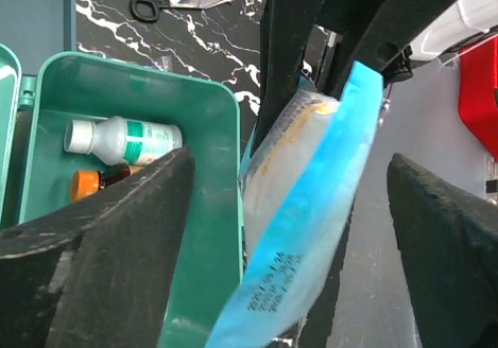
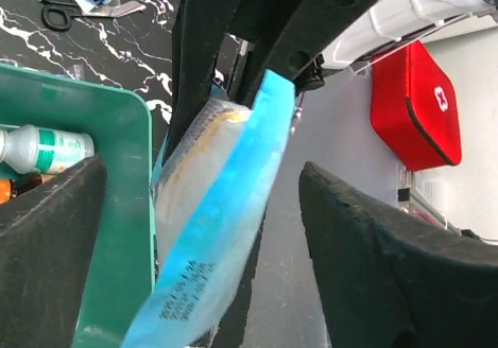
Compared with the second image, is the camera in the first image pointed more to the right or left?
left

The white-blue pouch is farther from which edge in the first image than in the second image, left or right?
left

